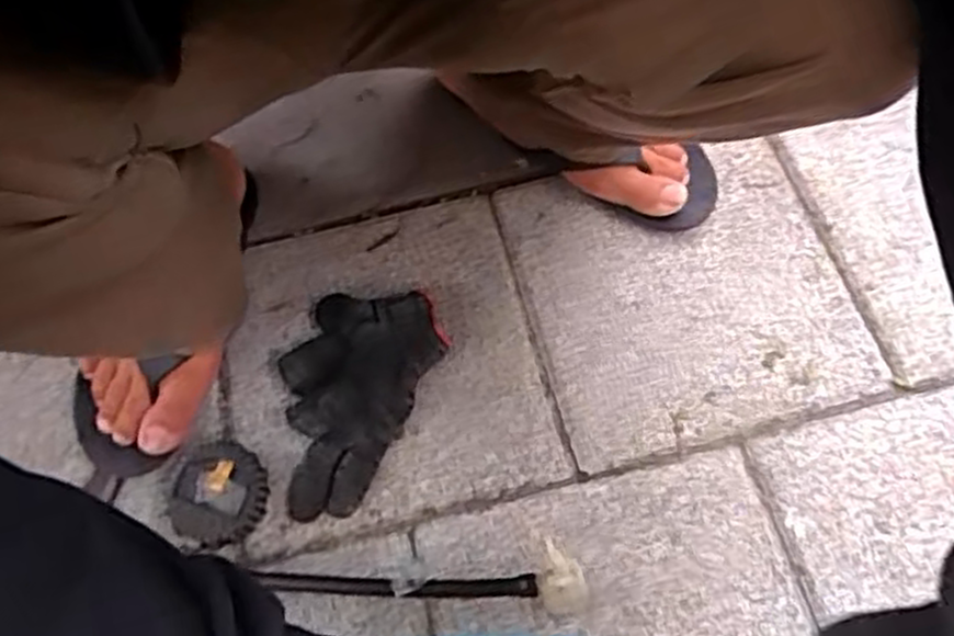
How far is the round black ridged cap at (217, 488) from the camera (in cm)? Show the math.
Opposite edges: (217, 441), (217, 549)
True span ≈ 7.8 cm
Span in the image = 549 - 441 = 108 px
Focal length ≈ 840 px
Depth = focal length · true span / span in the image = 840 · 7.8 / 108 = 60.7 cm
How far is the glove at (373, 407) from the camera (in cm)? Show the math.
Opposite edges: (417, 290), (292, 520)
True span ≈ 19.8 cm
Span in the image = √((417 - 292)² + (520 - 290)²) = 262 px
Depth = focal length · true span / span in the image = 840 · 19.8 / 262 = 63.5 cm
